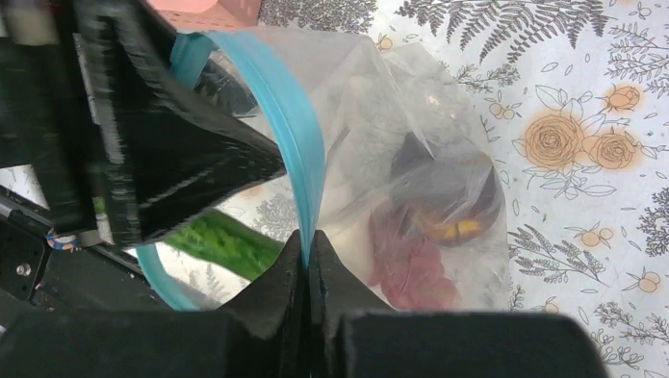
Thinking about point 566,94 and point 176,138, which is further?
point 566,94

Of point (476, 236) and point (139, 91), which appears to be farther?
point (476, 236)

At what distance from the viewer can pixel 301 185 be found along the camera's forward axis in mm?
128

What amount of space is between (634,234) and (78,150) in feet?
1.16

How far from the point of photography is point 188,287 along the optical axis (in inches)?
15.28

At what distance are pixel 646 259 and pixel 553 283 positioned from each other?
6.4 centimetres

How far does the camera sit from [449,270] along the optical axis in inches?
13.55

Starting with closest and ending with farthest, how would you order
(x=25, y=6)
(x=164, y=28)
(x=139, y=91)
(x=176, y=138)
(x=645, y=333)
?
(x=25, y=6) < (x=139, y=91) < (x=176, y=138) < (x=164, y=28) < (x=645, y=333)

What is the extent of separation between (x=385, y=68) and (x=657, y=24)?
19.8 cm

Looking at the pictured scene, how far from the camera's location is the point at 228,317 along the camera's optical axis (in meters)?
0.03

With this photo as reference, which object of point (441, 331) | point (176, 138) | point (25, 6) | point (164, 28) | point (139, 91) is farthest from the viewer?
point (164, 28)

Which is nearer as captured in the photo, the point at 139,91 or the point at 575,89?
the point at 139,91

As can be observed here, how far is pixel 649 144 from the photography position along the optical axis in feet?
1.02

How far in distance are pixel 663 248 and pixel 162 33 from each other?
1.158ft

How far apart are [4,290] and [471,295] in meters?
0.48

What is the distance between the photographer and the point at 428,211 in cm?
34.7

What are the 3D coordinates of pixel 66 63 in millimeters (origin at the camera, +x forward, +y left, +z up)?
(110, 74, 35)

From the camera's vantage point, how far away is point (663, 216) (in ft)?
1.01

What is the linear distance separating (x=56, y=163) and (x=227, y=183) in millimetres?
63

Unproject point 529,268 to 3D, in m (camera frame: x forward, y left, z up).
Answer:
(0.326, -0.149, -0.061)

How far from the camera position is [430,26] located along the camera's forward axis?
1.149 feet

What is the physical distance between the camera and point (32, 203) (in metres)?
0.44

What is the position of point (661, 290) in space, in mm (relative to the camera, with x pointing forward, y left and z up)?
(306, -232, -73)
